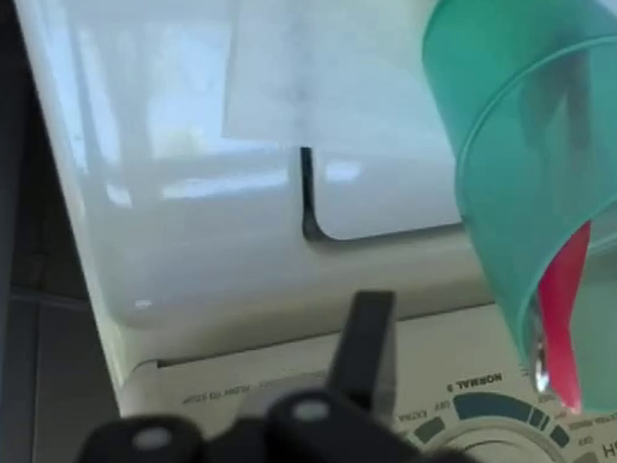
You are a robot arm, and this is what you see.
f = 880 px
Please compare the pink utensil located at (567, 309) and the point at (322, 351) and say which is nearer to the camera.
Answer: the pink utensil located at (567, 309)
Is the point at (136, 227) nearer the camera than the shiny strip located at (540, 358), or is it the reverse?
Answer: the shiny strip located at (540, 358)
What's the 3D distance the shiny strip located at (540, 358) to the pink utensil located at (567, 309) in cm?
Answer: about 1.7 cm
